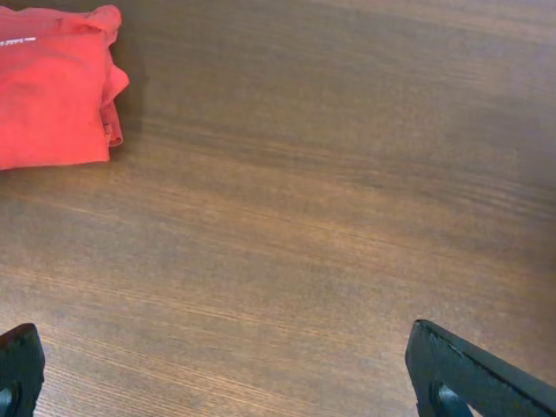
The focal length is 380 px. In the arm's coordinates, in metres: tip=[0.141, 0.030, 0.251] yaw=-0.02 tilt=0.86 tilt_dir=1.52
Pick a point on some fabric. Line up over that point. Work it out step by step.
Fabric: at (33, 81)
Spot straight below the gripper: (216, 362)
Error right in the image: about -0.191 m
Error up in the image: about 0.258 m
Image right, in the arm's axes = (cos(yaw), sin(yaw)) = (cos(-0.02), sin(-0.02)) = (1.000, -0.020)
Image up, in the arm's axes = (-sin(yaw), cos(yaw)) = (0.020, 1.000)
Move = error right * image right + error up * image up = -0.191 * (1.000, -0.020) + 0.258 * (0.020, 1.000) = (-0.186, 0.262) m
Goal = tip + move = (0.141, 0.030) + (-0.186, 0.262) = (-0.045, 0.292) m
Distance to move = sqrt((-0.186)^2 + 0.262^2) = 0.321 m
Lined up to begin with (within 0.02 m)? 0.321 >= 0.02, so no
